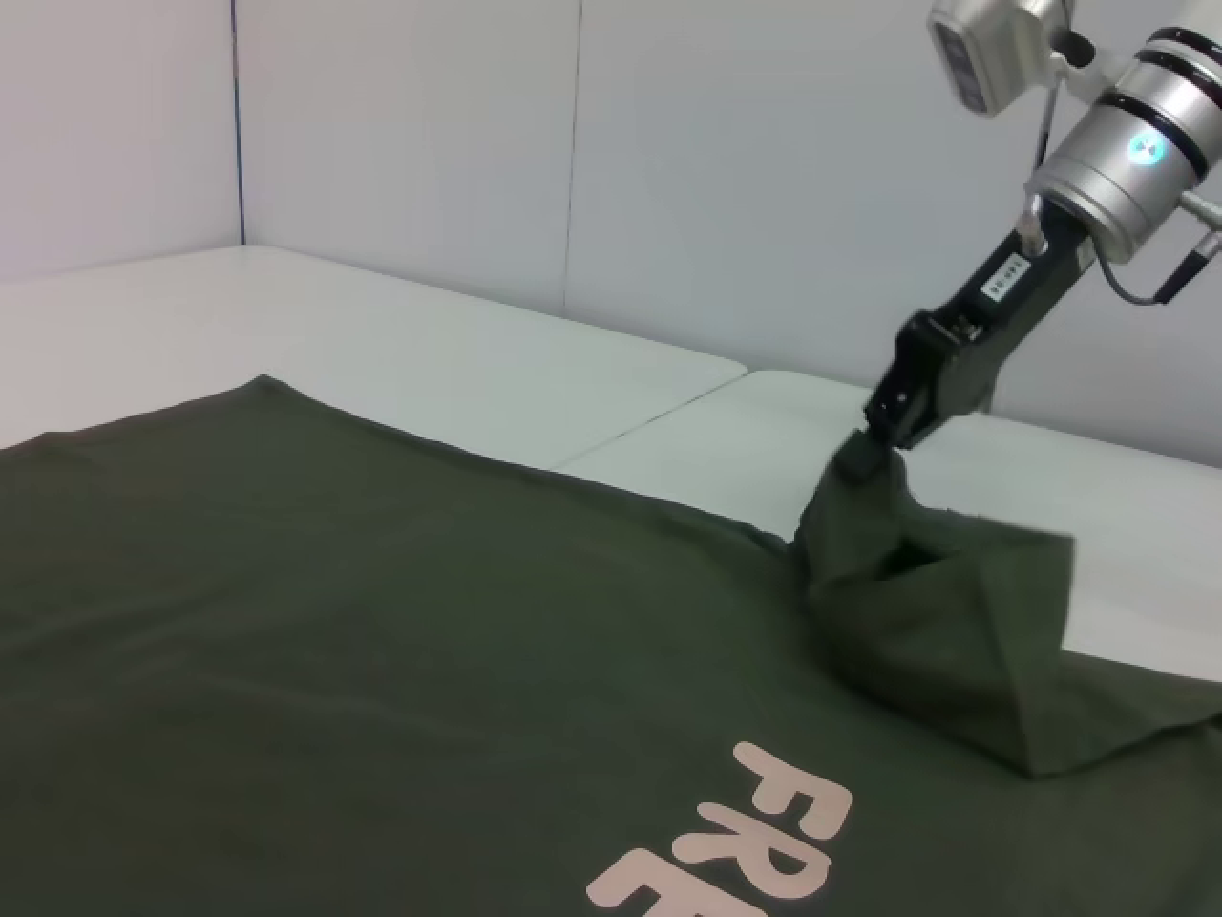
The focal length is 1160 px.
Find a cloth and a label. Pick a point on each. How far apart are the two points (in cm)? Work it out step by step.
Cloth: at (333, 663), depth: about 47.9 cm
Label: at (1012, 272), depth: about 47.6 cm
Offset across the image: about 32.0 cm
Depth offset = 47.9 - 47.6 = 0.3 cm
Straight-line distance = sqrt(offset across the image^2 + depth offset^2) = sqrt(32.0^2 + 0.3^2) = 32.0 cm
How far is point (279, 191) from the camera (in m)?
1.13
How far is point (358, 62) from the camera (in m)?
1.04
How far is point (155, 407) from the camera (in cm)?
74.3
